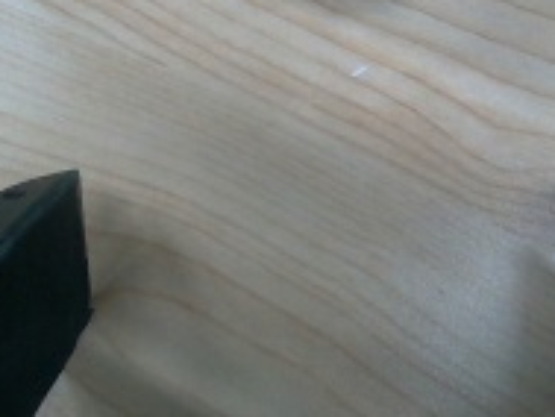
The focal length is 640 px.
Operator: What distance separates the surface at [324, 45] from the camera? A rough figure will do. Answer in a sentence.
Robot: The z-distance from the camera to the surface at [324, 45] is 0.12 meters.
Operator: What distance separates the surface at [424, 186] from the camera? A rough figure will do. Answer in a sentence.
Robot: The z-distance from the camera to the surface at [424, 186] is 0.11 meters.
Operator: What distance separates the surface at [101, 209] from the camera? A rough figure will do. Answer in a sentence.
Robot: The z-distance from the camera to the surface at [101, 209] is 0.11 meters.
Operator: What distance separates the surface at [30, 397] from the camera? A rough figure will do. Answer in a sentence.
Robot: The z-distance from the camera to the surface at [30, 397] is 0.08 meters.
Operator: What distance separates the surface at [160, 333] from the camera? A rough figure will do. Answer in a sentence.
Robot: The z-distance from the camera to the surface at [160, 333] is 0.10 meters.
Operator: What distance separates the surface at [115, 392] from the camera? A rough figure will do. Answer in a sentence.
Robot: The z-distance from the camera to the surface at [115, 392] is 0.10 meters.
